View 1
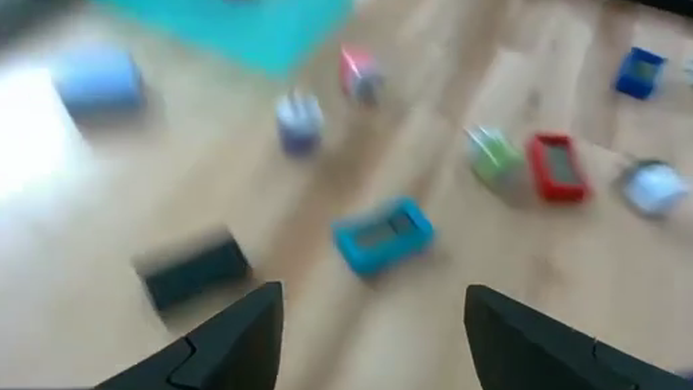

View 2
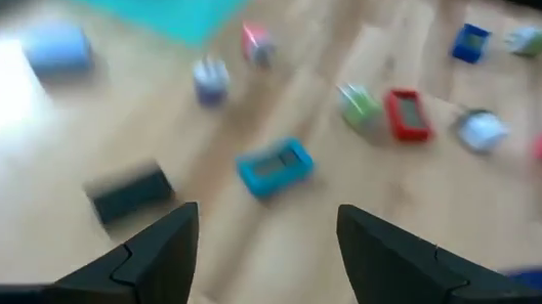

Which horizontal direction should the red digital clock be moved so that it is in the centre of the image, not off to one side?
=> left
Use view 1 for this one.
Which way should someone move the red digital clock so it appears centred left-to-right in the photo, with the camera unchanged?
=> left
